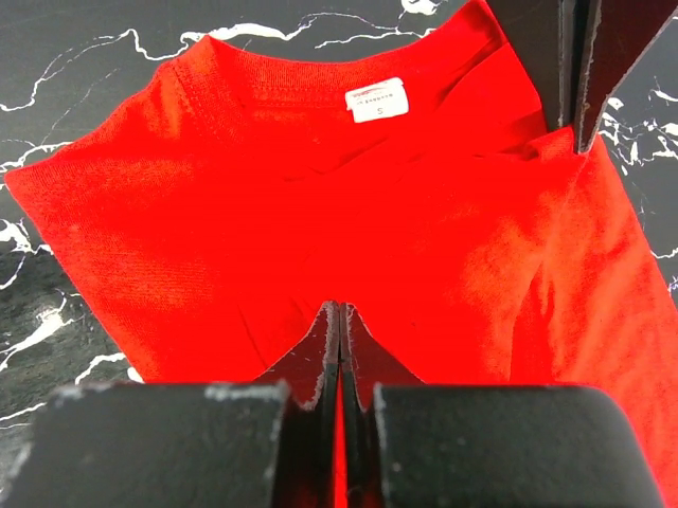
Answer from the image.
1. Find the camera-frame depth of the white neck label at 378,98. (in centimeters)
approximately 18.7 cm
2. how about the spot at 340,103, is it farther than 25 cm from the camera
nope
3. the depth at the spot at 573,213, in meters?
approximately 0.216 m
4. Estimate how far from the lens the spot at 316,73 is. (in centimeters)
approximately 19.4 cm
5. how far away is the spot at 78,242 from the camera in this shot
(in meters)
approximately 0.138 m
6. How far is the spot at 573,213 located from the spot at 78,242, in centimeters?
approximately 22.5 cm
